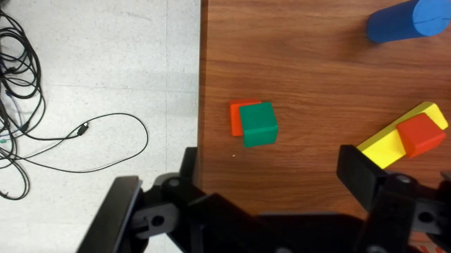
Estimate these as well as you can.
Suppose the blue block located at x=415, y=18 stays put and the green block located at x=259, y=122 is blown toward it. Would the green block located at x=259, y=122 drift to the right in the photo?

yes

Which has less clearance from the photo's bottom edge, the blue block located at x=415, y=18 or the orange block located at x=421, y=134?

the orange block

Rotate the picture 270 degrees clockwise. Does the green block located at x=259, y=122 end up below or above the orange block located at x=421, y=134?

below

If you crop this photo a little at a time from the bottom edge, which of the blue block located at x=415, y=18 or the green block located at x=259, y=122 gets cut off first?

the green block

